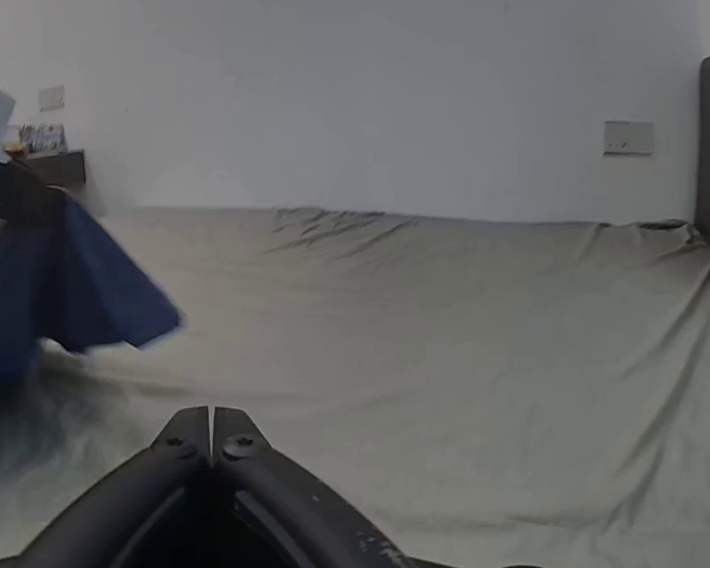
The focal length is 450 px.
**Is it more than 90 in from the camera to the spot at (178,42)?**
No

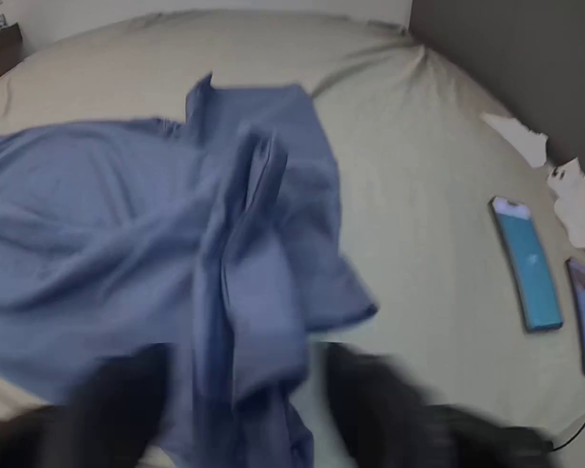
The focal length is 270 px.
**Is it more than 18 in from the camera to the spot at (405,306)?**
No

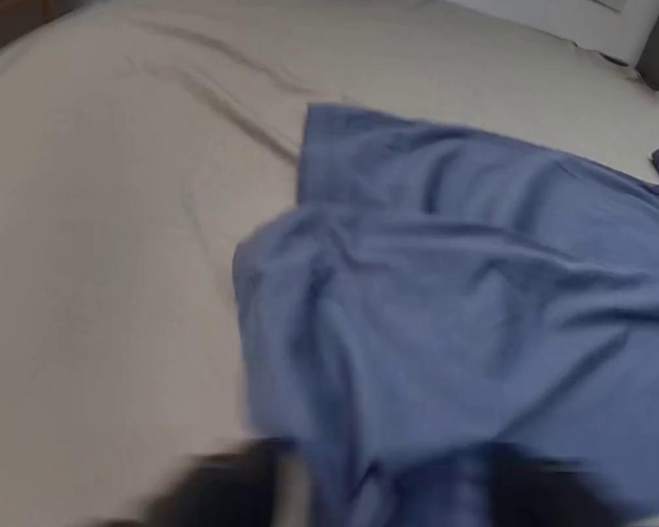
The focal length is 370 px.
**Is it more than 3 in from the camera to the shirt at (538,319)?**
Yes

